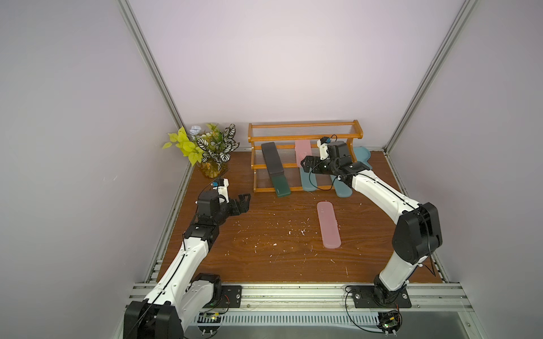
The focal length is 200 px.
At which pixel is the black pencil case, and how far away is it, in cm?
(275, 166), 94.2 cm
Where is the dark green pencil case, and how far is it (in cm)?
(282, 187), 103.0 cm
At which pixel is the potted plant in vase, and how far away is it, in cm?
(208, 149), 88.0 cm
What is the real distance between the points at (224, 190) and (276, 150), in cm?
33.9
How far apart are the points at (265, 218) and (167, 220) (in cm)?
48.8
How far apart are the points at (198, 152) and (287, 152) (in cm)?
40.1
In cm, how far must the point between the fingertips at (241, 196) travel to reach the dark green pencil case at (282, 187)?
25.9
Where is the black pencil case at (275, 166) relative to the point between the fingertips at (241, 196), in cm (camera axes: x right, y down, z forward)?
13.8, -12.3, 10.5
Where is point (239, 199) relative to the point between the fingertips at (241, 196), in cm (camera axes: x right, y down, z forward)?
1.2, -0.2, -9.0
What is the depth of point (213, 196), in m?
0.64
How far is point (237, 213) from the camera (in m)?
0.74
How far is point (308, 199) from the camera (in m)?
1.02
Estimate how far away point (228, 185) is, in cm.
76.2
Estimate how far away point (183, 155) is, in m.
0.91
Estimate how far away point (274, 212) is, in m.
0.97
